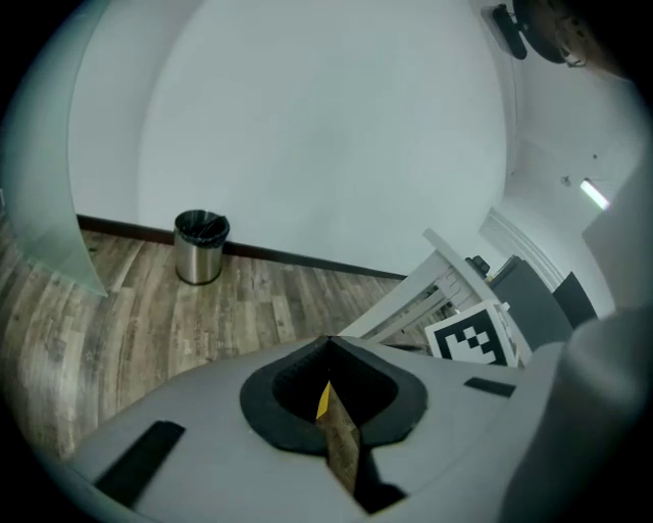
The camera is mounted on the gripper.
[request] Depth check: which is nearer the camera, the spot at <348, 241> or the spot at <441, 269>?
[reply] the spot at <441, 269>
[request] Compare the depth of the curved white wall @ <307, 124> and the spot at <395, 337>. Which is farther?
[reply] the spot at <395, 337>
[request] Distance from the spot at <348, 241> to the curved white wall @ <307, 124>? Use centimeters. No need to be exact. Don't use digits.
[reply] eighty-five centimetres
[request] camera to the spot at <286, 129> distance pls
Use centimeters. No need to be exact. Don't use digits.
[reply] fifty-six centimetres
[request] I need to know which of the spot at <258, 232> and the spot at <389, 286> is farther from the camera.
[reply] the spot at <389, 286>
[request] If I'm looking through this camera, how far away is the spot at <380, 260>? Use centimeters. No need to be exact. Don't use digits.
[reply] one hundred sixty-two centimetres
